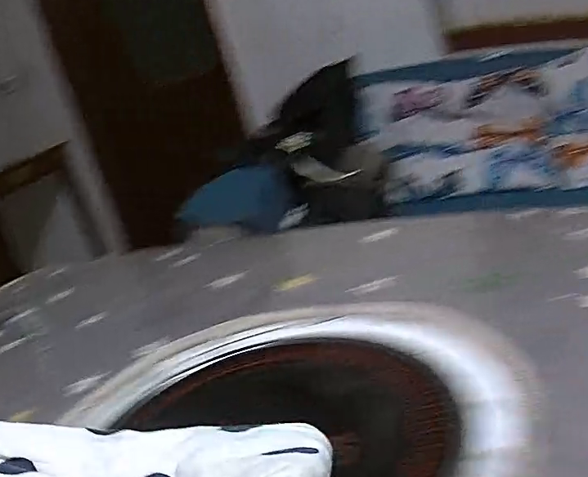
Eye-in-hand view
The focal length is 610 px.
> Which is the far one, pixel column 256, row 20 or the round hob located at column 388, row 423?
pixel column 256, row 20
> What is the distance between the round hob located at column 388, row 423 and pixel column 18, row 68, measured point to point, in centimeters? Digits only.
270.9
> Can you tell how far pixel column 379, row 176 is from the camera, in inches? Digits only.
65.6
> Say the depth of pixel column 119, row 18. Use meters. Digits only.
2.438
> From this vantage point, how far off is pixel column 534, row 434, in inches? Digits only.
10.0
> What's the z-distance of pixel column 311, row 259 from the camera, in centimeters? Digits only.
54.2
